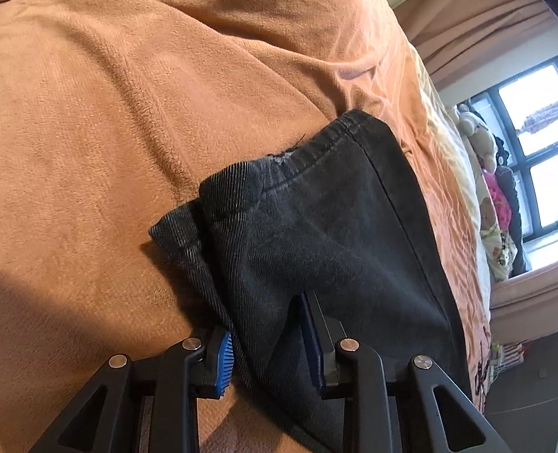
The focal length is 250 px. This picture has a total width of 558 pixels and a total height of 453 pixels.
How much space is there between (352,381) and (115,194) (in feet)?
0.360

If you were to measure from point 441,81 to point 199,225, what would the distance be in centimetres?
130.5

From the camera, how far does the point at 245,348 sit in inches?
3.72

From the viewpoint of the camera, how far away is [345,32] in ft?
0.627

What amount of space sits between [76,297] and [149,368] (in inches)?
1.45

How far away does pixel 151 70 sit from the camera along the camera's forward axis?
0.109 m

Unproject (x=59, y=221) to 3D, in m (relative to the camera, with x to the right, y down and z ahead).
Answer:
(-0.083, -0.002, 0.067)

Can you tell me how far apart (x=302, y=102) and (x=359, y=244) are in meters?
0.125

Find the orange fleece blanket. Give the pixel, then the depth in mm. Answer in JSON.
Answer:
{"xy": [86, 134], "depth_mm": 82}

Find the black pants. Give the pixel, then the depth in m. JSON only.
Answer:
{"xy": [320, 235], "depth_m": 0.140}

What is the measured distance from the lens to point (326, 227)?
14.8 centimetres

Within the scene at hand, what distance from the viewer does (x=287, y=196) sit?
13.5cm

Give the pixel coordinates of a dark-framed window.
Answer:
(538, 142)

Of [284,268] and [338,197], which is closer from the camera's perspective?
[284,268]

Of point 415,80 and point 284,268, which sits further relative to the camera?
point 415,80

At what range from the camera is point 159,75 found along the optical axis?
0.367 feet

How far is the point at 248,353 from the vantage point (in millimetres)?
95

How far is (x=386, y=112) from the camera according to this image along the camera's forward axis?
0.847 feet

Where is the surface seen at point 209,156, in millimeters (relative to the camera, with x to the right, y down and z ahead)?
(-36, -36, 120)

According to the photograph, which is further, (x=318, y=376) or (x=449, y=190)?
(x=449, y=190)
